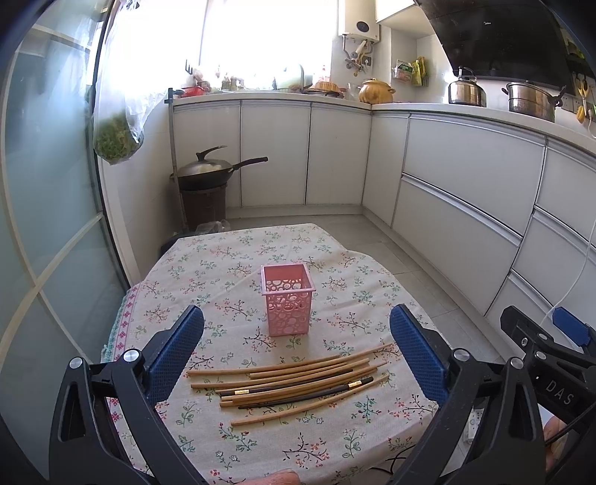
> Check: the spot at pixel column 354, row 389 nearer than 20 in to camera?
yes
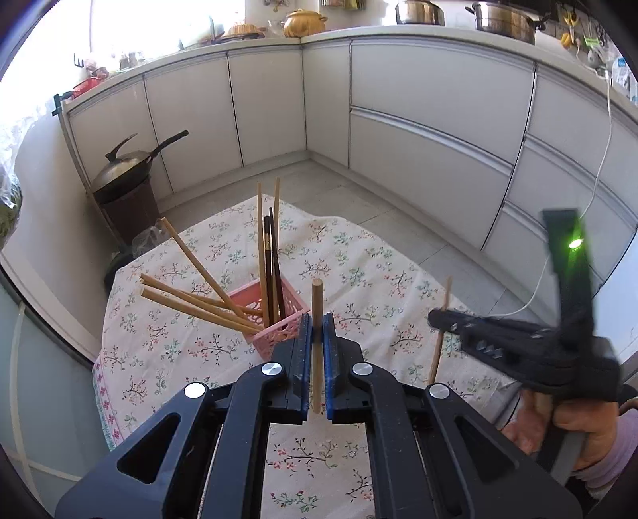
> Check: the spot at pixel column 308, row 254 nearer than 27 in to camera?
yes
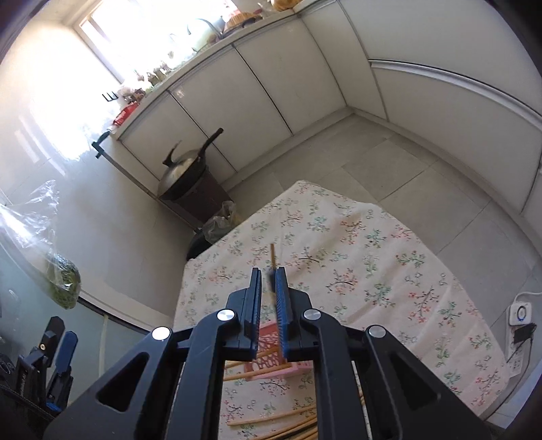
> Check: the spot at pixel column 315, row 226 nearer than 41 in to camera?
yes
